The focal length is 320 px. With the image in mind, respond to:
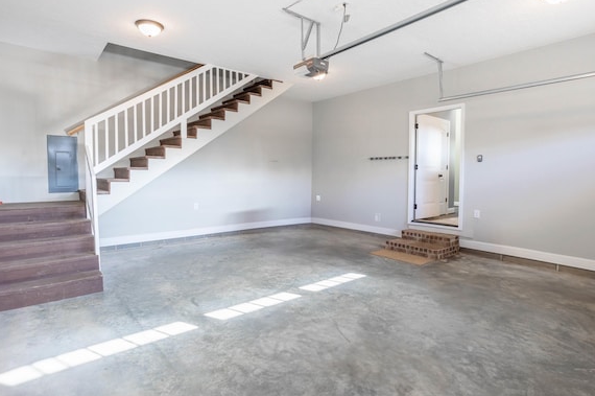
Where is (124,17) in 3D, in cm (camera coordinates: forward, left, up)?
(344, 188, 197)

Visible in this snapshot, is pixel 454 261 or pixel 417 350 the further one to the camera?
pixel 454 261

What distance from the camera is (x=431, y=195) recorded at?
6228mm

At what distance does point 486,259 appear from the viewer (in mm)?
4752

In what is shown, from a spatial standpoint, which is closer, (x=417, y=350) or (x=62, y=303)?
(x=417, y=350)

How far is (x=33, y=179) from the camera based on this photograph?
4.64 m

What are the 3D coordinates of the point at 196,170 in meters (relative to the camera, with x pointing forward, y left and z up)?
(6.13, 1.94, 0.53)

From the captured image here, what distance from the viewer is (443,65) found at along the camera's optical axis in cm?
505

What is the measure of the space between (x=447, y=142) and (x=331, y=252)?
142 inches

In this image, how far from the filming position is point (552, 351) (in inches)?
90.6

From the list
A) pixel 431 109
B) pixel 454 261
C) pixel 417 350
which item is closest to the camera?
pixel 417 350

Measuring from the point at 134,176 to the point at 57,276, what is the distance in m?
1.60

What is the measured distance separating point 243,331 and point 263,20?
3196 millimetres

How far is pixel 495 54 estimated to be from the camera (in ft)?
15.0

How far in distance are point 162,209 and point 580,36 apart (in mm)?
6618

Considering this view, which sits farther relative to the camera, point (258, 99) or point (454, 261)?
point (258, 99)

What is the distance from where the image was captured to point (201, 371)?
6.70 feet

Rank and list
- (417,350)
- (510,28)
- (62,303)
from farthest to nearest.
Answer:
(510,28), (62,303), (417,350)

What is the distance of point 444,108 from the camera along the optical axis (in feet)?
17.6

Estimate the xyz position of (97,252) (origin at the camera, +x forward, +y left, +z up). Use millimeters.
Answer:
(3641, 2282, -618)

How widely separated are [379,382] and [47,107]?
220 inches

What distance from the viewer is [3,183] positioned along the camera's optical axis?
4.43 metres

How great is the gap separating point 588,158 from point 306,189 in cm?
516
